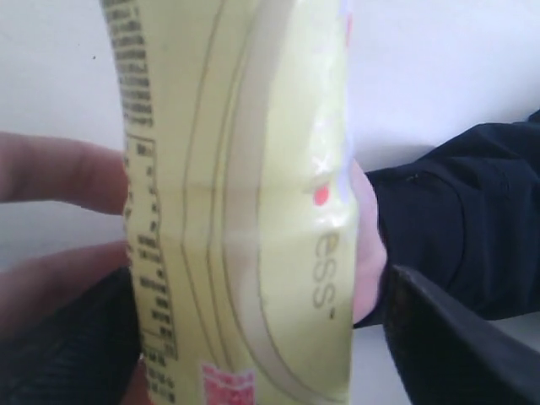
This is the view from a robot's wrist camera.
**My camera shows the yellow bottle; should I move up or down in this frame to point straight at it?**
up

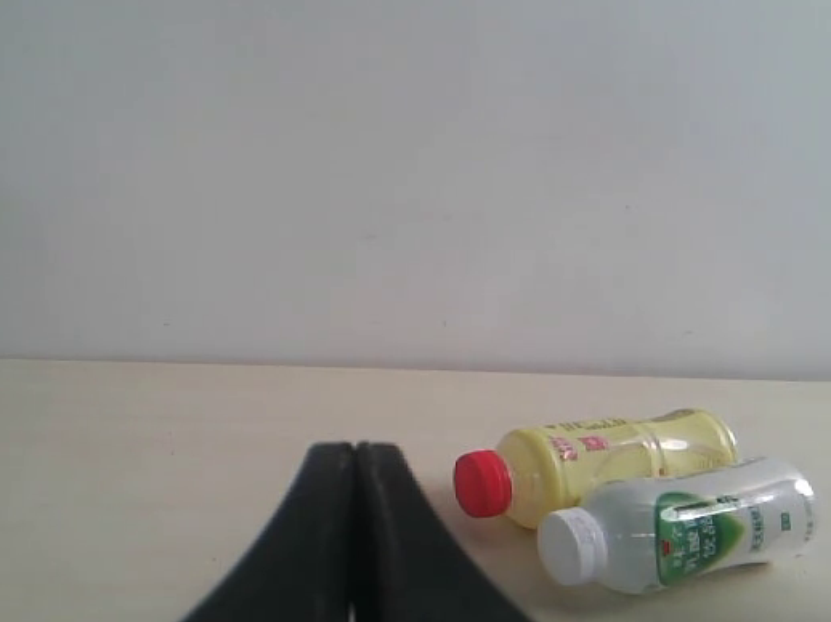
**My camera shows the green label at [697, 528]; should I move up or down in this frame to point straight at it?**
down

